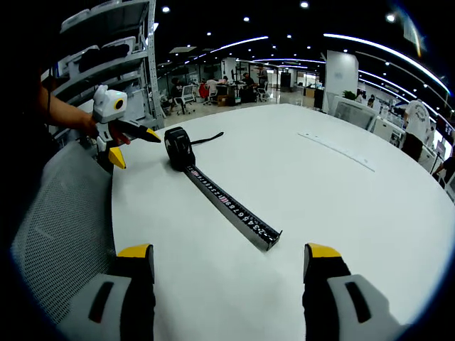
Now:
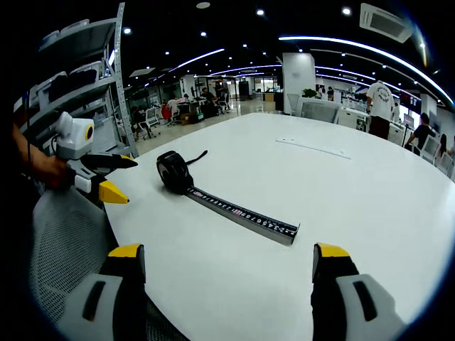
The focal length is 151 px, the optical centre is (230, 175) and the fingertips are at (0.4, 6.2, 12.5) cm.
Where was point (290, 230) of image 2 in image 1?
[269, 235]
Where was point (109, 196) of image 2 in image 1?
[113, 160]
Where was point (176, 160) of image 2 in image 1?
[180, 137]
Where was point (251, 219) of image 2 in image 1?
[233, 211]
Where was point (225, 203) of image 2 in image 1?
[215, 187]
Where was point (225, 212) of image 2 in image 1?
[213, 196]
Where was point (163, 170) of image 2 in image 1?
[167, 145]
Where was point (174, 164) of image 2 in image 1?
[177, 140]
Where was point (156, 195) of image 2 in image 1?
[159, 167]
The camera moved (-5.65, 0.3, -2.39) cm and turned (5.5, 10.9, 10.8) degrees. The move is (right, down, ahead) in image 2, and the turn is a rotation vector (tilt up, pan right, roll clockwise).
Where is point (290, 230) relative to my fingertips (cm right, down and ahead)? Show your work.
Same point in image 1: (269, 235)
Lens distortion: too large to triangulate
Estimated depth ≈ 19.5 cm
Right of the camera ≈ 8.8 cm
Down from the camera ≈ 8.0 cm
Offset = (right, down, depth) - fingertips = (8.8, 8.0, 19.5) - (0.4, 6.2, 12.5) = (8.4, 1.8, 7.0) cm
Between the fingers? no
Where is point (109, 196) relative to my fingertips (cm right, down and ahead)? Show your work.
Same point in image 1: (113, 160)
Lens distortion: too large to triangulate
Estimated depth ≈ 15.1 cm
Right of the camera ≈ -15.9 cm
Down from the camera ≈ 2.7 cm
Offset = (right, down, depth) - fingertips = (-15.9, 2.7, 15.1) - (0.4, 6.2, 12.5) = (-16.3, -3.5, 2.6) cm
Between the fingers? no
